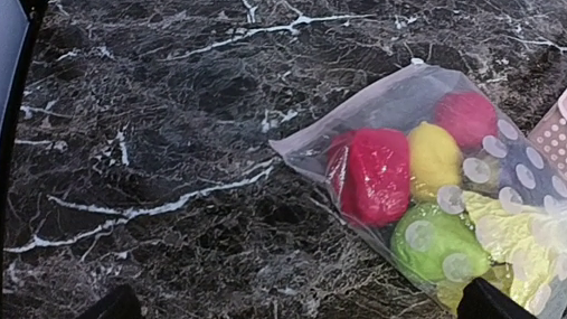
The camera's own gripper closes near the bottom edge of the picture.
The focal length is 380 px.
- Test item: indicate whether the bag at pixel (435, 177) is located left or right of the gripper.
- right
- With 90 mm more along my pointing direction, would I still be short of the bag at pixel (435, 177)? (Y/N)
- Y
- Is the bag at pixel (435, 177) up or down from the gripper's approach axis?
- down
